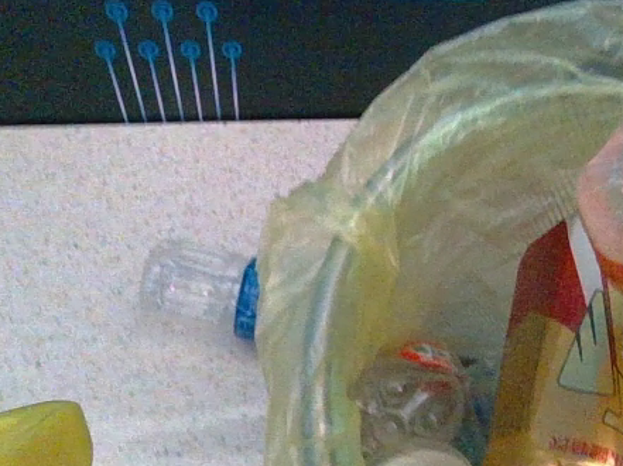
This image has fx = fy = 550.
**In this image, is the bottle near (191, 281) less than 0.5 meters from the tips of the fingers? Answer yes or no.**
Yes

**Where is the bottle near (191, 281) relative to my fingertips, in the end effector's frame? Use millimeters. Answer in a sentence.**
You'd move 122 millimeters to the left, 143 millimeters down and 271 millimeters forward.

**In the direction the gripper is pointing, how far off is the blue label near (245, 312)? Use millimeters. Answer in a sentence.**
For the fingertips to be even with the blue label near (245, 312), the arm must advance 259 millimeters.

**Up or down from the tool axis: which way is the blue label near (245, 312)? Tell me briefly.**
Move the gripper down.

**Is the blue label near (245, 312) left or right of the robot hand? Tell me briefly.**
The blue label near (245, 312) lies to the gripper's left.

